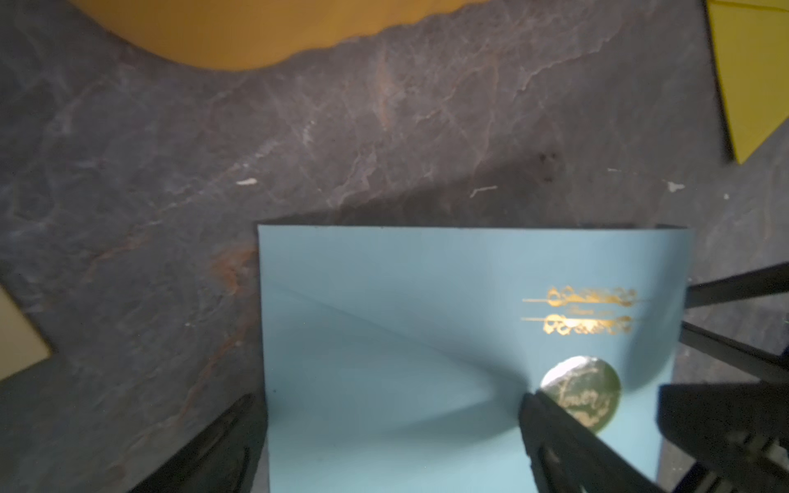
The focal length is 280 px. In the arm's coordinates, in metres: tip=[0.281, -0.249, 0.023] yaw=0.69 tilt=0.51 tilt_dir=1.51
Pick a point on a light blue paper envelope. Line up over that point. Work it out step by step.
Light blue paper envelope: at (409, 346)
Going straight down, the gripper lands at: (383, 388)
Error right in the picture ~ 0.010 m
Error up in the picture ~ 0.015 m
Picture right, in the arm's axes = (cos(yaw), sin(yaw)) = (cos(0.69), sin(0.69)) = (0.771, 0.637)
Picture up, in the arm's axes = (-sin(yaw), cos(yaw)) = (-0.637, 0.771)
Move = error right * picture right + error up * picture up = 0.010 * (0.771, 0.637) + 0.015 * (-0.637, 0.771) = (-0.002, 0.018) m
New position = tip + move = (0.281, -0.249) + (-0.002, 0.018) = (0.279, -0.231) m
Length of the move = sqrt((-0.002)**2 + 0.018**2) = 0.018 m
Lined up before the move (within 0.02 m)? 0.018 < 0.02, so yes
